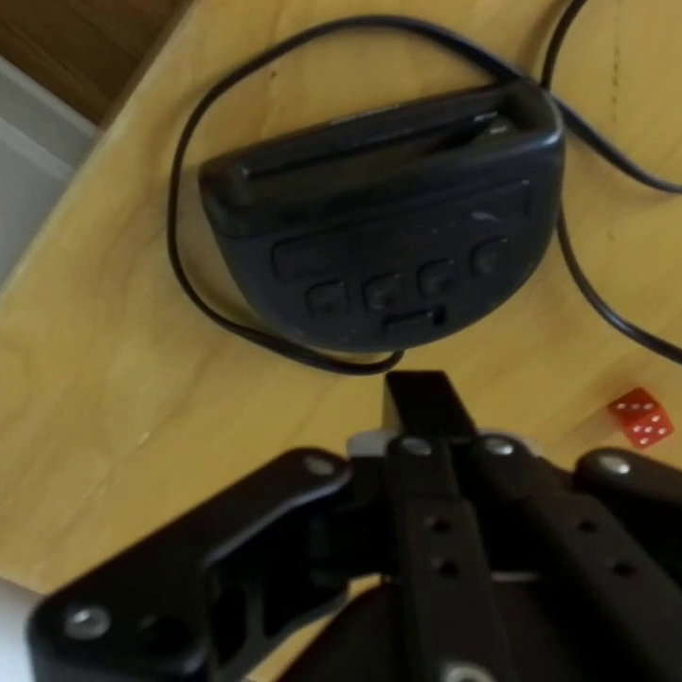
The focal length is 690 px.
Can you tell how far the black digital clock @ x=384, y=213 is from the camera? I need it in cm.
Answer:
18 centimetres
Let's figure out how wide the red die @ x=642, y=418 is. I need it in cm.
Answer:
2 centimetres
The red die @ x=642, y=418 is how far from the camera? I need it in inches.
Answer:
10 inches
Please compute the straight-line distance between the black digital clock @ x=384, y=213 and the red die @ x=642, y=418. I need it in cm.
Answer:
15 centimetres
